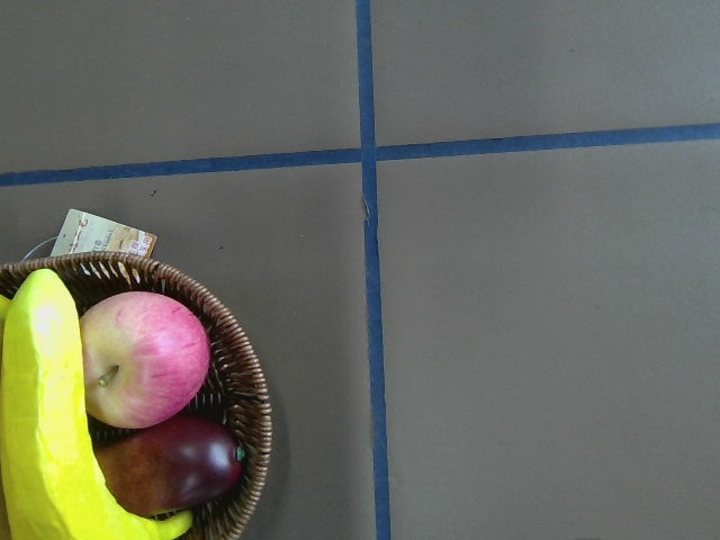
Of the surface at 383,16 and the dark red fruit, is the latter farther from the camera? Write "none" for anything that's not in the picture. No
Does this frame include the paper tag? Yes
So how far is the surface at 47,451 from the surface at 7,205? About 22.2 cm.
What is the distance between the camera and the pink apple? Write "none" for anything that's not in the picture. I'd estimate 29.6 cm.
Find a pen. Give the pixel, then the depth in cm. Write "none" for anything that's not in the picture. none
